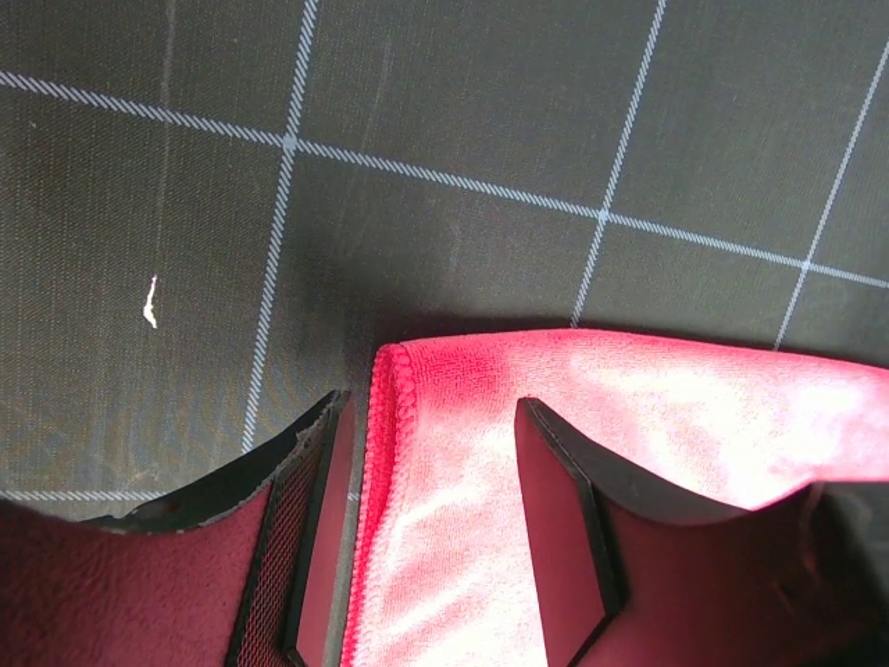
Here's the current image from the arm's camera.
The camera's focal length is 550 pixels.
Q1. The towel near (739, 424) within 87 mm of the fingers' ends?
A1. no

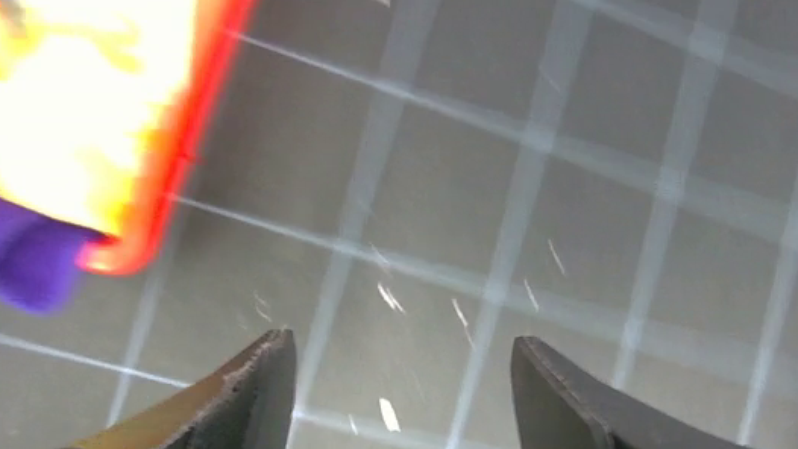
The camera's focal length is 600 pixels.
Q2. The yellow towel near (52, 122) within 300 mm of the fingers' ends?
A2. yes

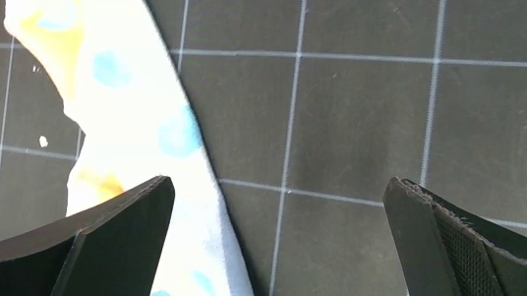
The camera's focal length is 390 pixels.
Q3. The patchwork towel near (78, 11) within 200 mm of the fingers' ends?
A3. no

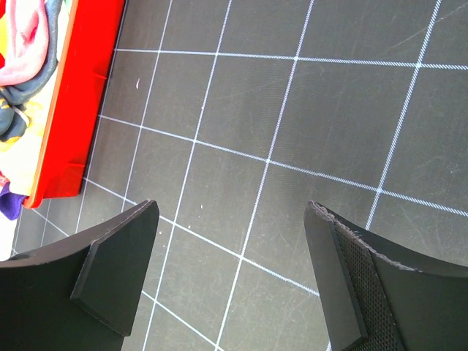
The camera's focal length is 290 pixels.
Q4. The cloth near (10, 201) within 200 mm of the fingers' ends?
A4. no

